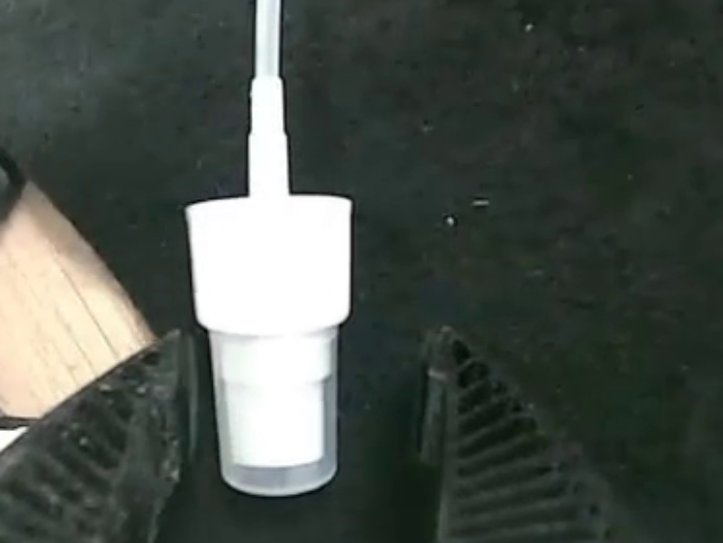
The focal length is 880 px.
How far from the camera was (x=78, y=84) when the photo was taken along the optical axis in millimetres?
142

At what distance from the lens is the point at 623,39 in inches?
5.33

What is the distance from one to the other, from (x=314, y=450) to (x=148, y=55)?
6.9 cm

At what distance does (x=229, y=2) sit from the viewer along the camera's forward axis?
0.139 metres

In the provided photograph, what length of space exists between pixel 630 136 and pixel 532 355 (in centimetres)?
3.6

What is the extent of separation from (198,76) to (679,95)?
2.87 inches

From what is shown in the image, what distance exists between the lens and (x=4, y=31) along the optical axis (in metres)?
0.142

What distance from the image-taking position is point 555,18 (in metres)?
0.136

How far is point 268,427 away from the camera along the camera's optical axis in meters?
0.124

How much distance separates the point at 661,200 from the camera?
0.137 meters

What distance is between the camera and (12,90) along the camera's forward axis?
5.63 inches

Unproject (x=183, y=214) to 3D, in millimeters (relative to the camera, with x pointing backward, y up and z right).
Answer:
(-143, 9, -29)

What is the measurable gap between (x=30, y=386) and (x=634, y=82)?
10.9 cm

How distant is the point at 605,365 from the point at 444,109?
0.046 meters

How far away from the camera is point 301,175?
14.1 cm

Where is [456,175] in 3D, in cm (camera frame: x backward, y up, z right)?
(-13.9, 1.5, 1.5)

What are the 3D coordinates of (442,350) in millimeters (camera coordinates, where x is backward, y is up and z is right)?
(-131, -11, 12)

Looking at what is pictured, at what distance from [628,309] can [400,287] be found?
0.112 feet
